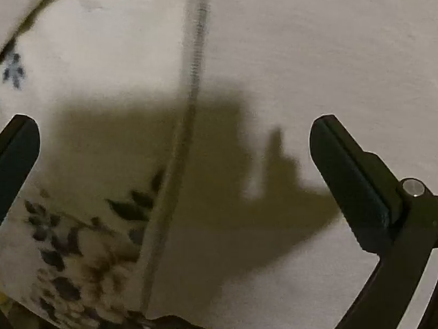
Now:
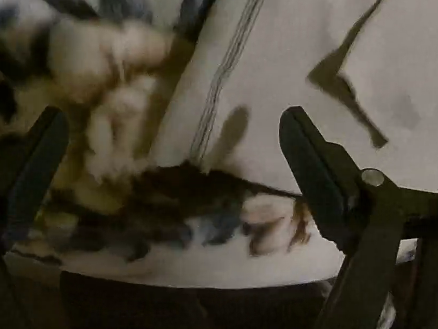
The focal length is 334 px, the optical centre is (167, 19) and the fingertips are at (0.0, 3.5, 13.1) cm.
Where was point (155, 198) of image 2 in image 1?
[140, 321]
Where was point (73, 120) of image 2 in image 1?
[93, 276]
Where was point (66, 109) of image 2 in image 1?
[89, 271]
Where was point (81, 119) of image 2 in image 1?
[98, 276]
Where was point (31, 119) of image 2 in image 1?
[72, 272]
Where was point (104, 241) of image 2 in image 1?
out of view
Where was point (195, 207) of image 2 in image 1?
out of view
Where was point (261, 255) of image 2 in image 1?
out of view
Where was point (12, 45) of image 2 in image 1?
[58, 235]
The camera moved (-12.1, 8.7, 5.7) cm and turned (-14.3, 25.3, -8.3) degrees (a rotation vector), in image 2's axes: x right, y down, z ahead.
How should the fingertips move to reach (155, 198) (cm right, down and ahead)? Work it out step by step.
In image 1: (140, 321)
Lens distortion: too large to triangulate
Estimated depth ≈ 11.9 cm
Right of the camera ≈ -0.5 cm
Down from the camera ≈ 7.1 cm
From the fingertips = (right, down, depth) − fingertips = (-0.5, 7.1, 11.9) − (0.0, 3.5, 13.1) = (-0.5, 3.6, -1.2) cm
If I closed now, would that point be between the fingertips? no
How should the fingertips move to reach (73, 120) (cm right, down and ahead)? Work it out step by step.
In image 1: (93, 276)
Lens distortion: too large to triangulate
Estimated depth ≈ 11.5 cm
Right of the camera ≈ -3.5 cm
Down from the camera ≈ 3.7 cm
From the fingertips = (right, down, depth) − fingertips = (-3.5, 3.7, 11.5) − (0.0, 3.5, 13.1) = (-3.5, 0.2, -1.6) cm
If I closed now, would that point be between the fingertips? maybe
